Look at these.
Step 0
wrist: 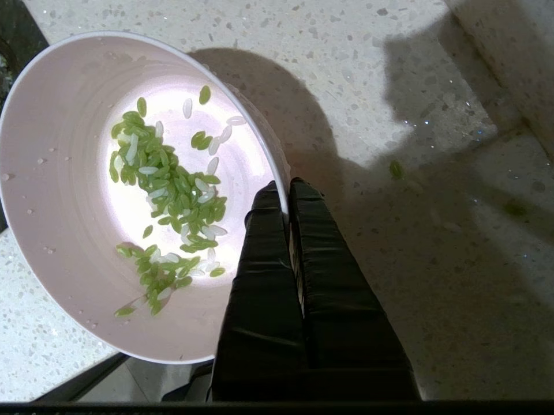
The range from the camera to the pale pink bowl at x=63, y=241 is 15.5 centimetres.
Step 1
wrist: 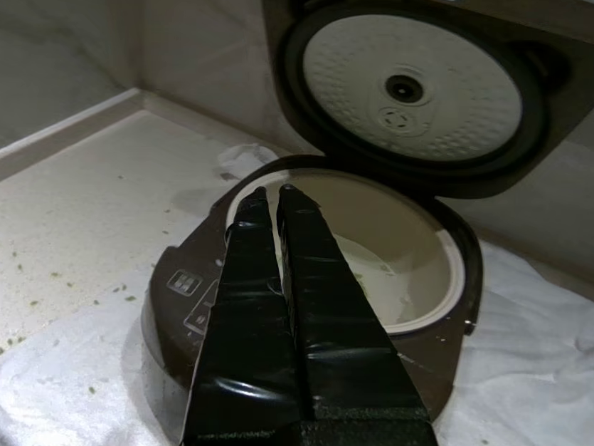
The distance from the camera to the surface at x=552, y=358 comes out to 61.2 centimetres.
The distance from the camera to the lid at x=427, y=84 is 38.9 centimetres.
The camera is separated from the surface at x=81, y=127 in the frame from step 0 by 15.4 centimetres.
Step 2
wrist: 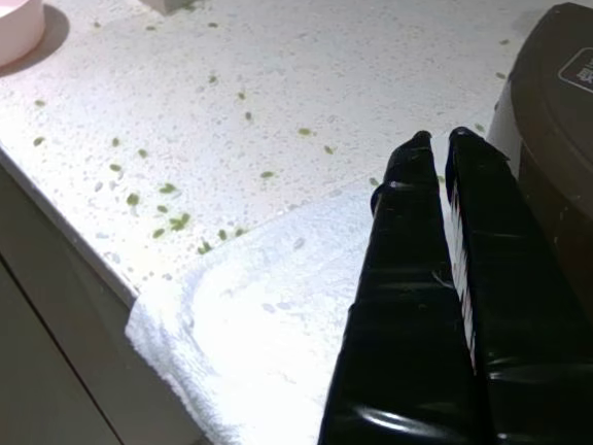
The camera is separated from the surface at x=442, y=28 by 54.7 centimetres.
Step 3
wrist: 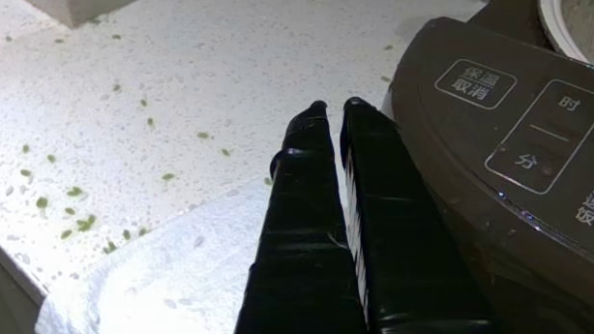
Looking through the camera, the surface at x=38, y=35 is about 56.6 centimetres away.
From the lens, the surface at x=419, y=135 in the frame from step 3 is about 19.4 centimetres away.
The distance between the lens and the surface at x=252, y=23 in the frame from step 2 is 57.1 centimetres.
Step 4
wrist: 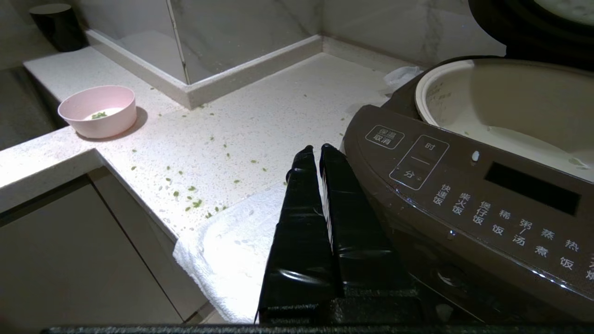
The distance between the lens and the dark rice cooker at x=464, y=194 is 15.6 centimetres.
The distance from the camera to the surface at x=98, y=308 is 69.3 centimetres.
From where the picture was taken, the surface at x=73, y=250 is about 57.2 centimetres away.
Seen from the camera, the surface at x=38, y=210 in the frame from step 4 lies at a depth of 48.8 centimetres.
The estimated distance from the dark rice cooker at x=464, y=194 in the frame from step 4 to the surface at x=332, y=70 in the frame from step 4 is 61.4 centimetres.
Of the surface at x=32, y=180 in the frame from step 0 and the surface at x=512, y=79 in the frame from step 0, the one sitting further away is the surface at x=32, y=180 in the frame from step 0.
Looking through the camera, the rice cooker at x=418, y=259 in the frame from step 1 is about 52.5 centimetres away.
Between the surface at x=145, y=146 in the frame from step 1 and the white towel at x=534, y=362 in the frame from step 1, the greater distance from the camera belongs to the surface at x=145, y=146 in the frame from step 1.
